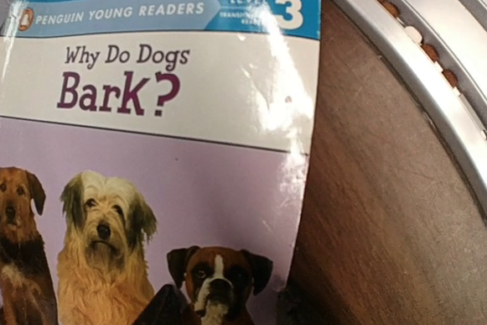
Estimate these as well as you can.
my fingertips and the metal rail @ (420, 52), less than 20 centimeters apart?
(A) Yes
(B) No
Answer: A
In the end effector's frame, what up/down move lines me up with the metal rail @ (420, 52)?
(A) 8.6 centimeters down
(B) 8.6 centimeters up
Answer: B
